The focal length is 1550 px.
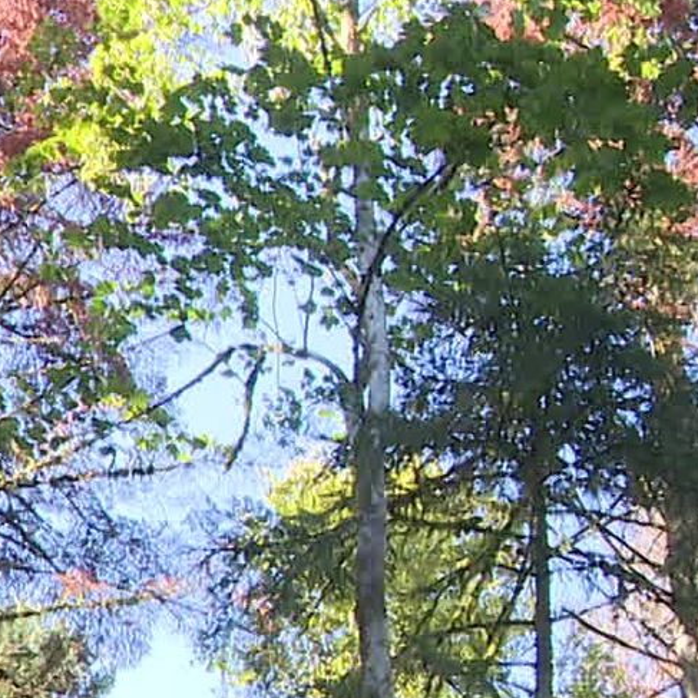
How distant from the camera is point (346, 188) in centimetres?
744

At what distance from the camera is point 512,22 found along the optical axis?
669cm

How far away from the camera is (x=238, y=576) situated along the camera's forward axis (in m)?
8.36

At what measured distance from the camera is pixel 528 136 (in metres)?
6.72

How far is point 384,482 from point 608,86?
85.5 inches

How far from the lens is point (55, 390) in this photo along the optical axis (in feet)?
28.6

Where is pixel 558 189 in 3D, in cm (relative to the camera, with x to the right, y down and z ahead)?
(136, -102, 1012)

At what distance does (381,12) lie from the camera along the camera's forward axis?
10153 mm

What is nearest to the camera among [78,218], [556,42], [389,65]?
[389,65]

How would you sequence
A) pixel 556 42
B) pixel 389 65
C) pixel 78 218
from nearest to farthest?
pixel 389 65 < pixel 556 42 < pixel 78 218

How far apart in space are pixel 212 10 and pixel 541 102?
4169mm

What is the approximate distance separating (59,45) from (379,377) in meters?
2.85

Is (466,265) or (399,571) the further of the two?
(399,571)

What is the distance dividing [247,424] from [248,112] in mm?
1475

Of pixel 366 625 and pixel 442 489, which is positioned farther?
pixel 442 489

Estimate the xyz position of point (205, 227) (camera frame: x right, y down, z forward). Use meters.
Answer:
(-0.65, -0.55, 7.16)

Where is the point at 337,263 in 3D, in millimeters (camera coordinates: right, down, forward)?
(-53, -404, 7427)

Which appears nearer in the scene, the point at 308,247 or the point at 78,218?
the point at 308,247

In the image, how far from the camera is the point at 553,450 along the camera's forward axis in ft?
28.0

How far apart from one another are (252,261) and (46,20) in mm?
2623

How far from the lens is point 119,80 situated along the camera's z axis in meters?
7.80

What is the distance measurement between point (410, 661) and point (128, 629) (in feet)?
5.29

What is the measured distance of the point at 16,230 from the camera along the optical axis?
9.37 meters
